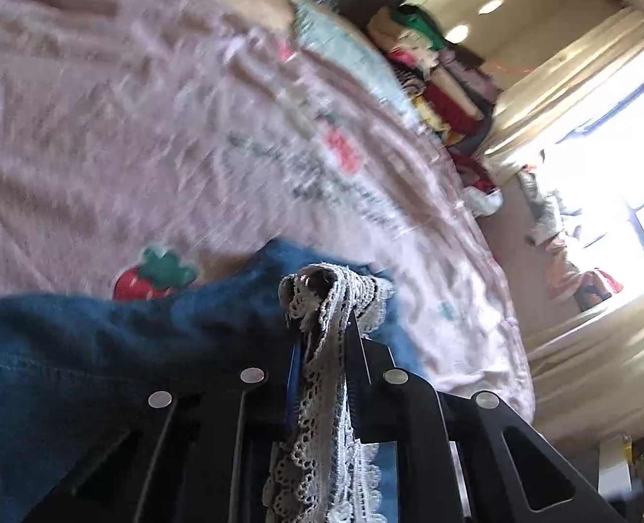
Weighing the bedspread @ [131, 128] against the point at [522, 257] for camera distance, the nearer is the bedspread @ [131, 128].
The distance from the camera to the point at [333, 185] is 296 mm.
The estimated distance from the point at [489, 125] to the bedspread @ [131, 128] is 2061 mm.
